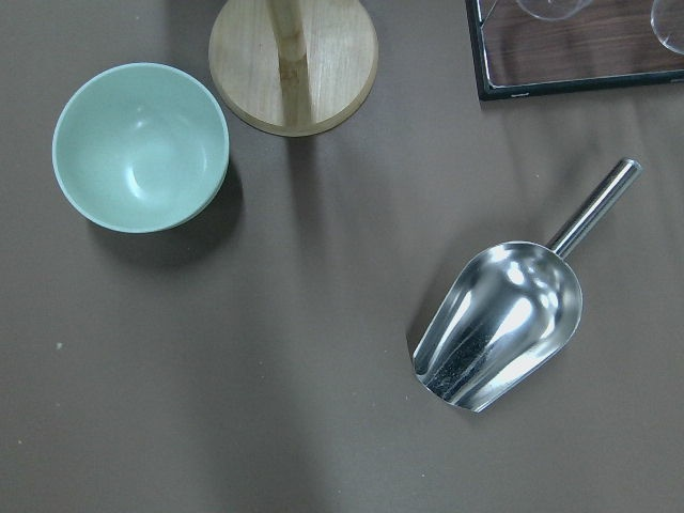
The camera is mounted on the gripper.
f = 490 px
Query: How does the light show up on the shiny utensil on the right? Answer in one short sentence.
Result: It makes bright white reflections on the inside of the utensil.
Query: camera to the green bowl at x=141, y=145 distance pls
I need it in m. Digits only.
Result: 0.423
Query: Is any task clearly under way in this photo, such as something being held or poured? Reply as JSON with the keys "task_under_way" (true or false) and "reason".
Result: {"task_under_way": false, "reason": "the objects are just resting on the surface and nothing is being held or poured"}
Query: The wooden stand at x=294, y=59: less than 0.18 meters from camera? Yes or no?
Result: No
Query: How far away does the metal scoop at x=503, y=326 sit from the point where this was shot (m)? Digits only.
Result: 0.397
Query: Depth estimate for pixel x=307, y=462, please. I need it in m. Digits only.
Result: 0.409
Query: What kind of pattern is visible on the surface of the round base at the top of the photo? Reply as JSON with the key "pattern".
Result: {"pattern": "wood grain"}
